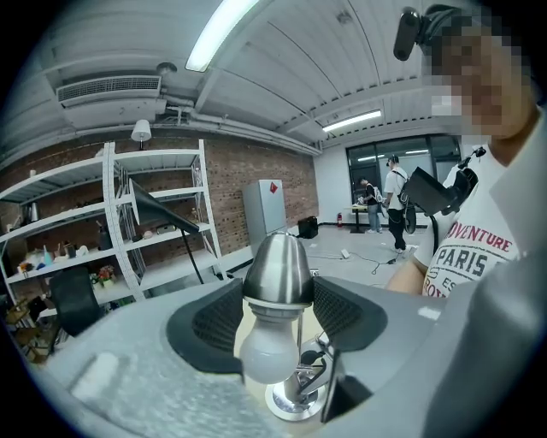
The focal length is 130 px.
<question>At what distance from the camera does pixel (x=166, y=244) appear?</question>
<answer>approximately 145.2 centimetres</answer>
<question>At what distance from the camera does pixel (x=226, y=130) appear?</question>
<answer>approximately 181.4 centimetres</answer>
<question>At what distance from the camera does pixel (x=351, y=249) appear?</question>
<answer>approximately 236.7 centimetres</answer>
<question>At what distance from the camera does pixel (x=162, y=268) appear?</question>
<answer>approximately 119.4 centimetres</answer>
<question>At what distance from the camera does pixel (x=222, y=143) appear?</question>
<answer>approximately 201.6 centimetres</answer>
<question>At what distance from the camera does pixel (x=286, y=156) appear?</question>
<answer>approximately 321.8 centimetres</answer>
